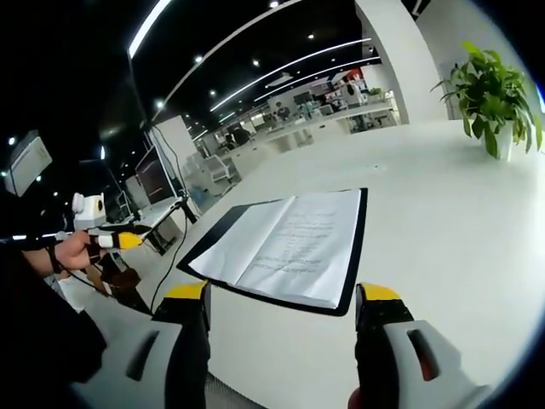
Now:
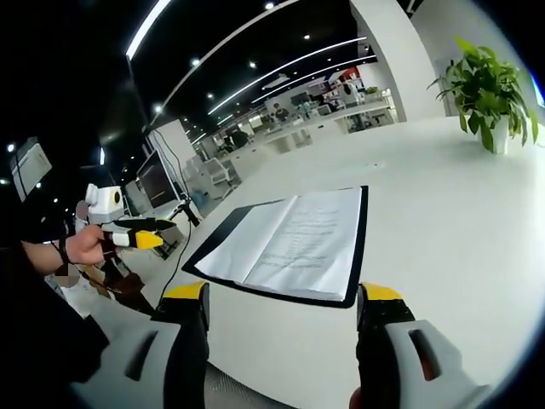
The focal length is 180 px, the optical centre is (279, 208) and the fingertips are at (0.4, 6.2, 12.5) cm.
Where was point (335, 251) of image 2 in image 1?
[330, 255]
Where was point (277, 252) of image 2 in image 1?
[271, 254]
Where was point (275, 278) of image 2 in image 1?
[268, 281]
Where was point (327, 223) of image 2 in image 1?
[323, 226]
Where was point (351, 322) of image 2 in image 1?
[348, 324]
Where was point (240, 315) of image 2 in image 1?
[234, 318]
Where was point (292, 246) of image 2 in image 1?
[287, 249]
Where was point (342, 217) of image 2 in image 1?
[339, 220]
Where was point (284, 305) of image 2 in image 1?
[277, 310]
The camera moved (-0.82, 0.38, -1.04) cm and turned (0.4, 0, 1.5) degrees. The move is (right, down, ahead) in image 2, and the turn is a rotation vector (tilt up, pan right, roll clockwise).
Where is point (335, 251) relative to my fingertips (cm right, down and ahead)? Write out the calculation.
In image 1: (330, 255)
Lens distortion: small
Without the rotation = (330, 255) rotated by (-0.4, 0, -1.5) degrees = (331, 255)
Shift in x = 331 - 335 = -4 px, too small to triangulate
Depth ~ 28.0 cm
Right of the camera ~ 9.2 cm
Down from the camera ~ 7.0 cm
From the fingertips = (right, down, depth) - fingertips = (9.2, 7.0, 28.0) - (0.4, 6.2, 12.5) = (8.8, 0.8, 15.5) cm
Would closing now pinch that exact spot? no
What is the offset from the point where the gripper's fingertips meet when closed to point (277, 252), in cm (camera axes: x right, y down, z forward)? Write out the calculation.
In image 1: (271, 254)
Lens distortion: small
Without the rotation = (271, 254) rotated by (-0.4, 0, -1.5) degrees = (272, 256)
Shift in x = 272 - 277 = -5 px, too small to triangulate
Depth ~ 34.6 cm
Right of the camera = (x - centre x) * depth / focal length = (277 - 279) * 34.6 / 180 = -0.4 cm
Down from the camera = (y - centre y) * depth / focal length = (252 - 208) * 34.6 / 180 = 8.5 cm
From the fingertips = (right, down, depth) - fingertips = (-0.4, 8.5, 34.6) - (0.4, 6.2, 12.5) = (-0.8, 2.3, 22.1) cm
Would closing now pinch that exact spot? no
